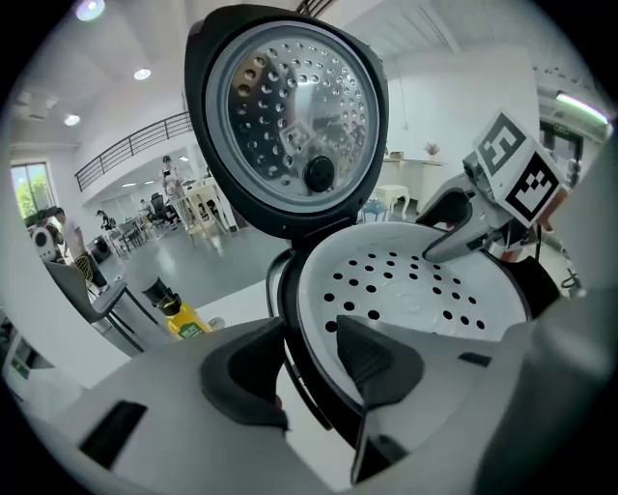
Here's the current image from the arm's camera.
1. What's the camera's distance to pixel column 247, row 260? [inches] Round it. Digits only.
57
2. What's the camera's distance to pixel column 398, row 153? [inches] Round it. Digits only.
74
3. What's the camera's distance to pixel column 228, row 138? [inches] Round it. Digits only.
4
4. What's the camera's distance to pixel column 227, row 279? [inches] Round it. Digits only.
49
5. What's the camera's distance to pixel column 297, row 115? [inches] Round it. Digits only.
5
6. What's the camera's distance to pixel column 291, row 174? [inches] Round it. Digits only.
6
